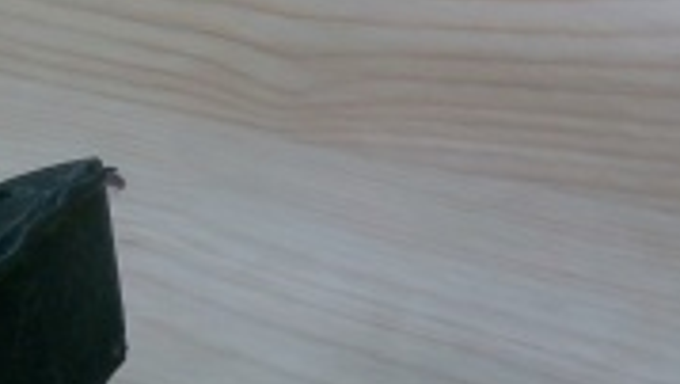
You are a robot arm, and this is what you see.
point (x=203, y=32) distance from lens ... 17.6 centimetres
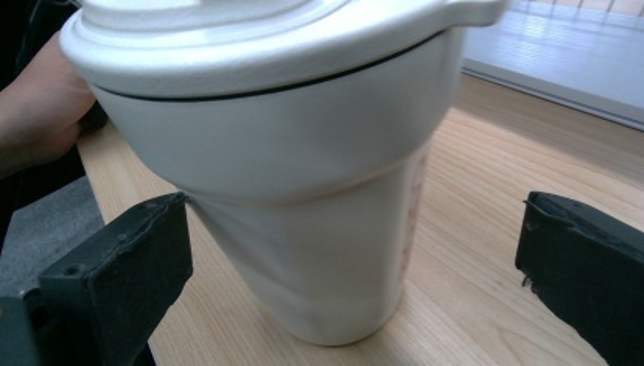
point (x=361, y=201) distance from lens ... 8.1 centimetres
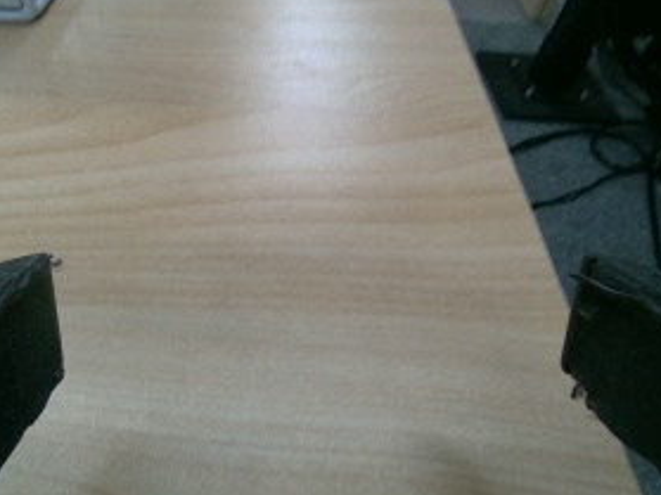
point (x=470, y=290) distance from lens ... 14.6 centimetres
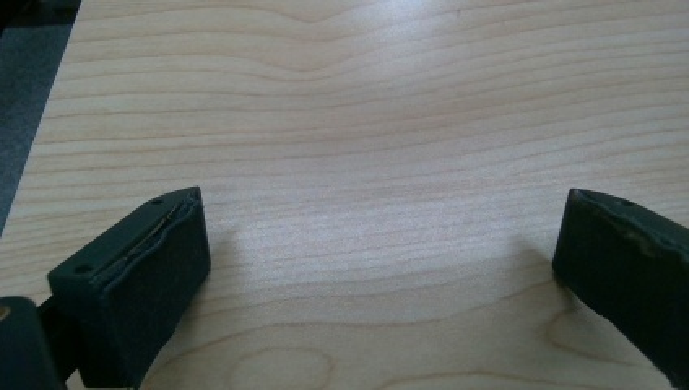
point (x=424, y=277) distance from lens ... 9.9 centimetres
